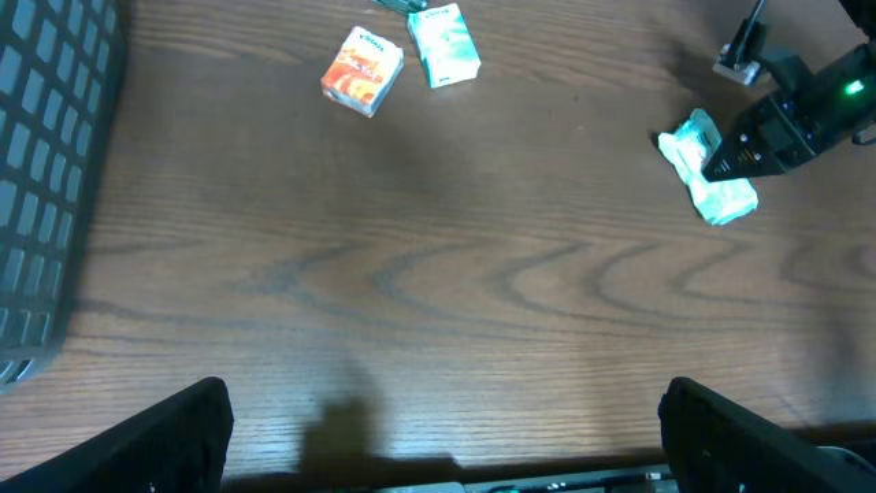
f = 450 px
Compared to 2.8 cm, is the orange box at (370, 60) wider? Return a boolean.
true
